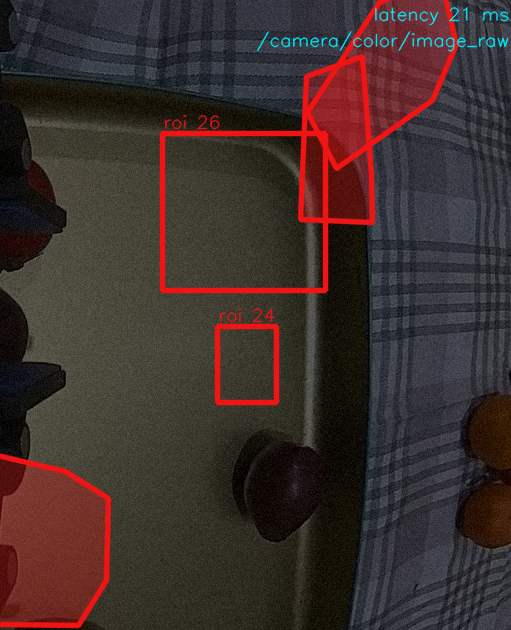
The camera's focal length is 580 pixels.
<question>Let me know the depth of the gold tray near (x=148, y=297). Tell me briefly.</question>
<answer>About 22.8cm from the camera.</answer>
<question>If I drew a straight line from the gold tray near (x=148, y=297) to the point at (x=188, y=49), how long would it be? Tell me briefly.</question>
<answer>About 11.2cm, straight-line.</answer>
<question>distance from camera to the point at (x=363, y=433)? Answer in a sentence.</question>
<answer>It's about 24.9cm away.</answer>
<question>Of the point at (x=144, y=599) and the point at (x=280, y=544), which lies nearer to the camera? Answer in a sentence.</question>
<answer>The point at (x=144, y=599) is nearer the lens.</answer>
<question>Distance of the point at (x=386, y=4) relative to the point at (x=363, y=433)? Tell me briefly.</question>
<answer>Best guess: 21.6cm.</answer>
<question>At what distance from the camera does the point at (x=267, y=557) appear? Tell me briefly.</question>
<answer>Depth: 26.3cm.</answer>
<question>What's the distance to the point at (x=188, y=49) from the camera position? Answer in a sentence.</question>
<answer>It's 23.7cm away.</answer>
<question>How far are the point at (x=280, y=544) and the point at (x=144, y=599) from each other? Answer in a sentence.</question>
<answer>My estimate is 7.1cm.</answer>
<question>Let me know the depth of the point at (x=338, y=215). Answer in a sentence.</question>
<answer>That's 25.3cm.</answer>
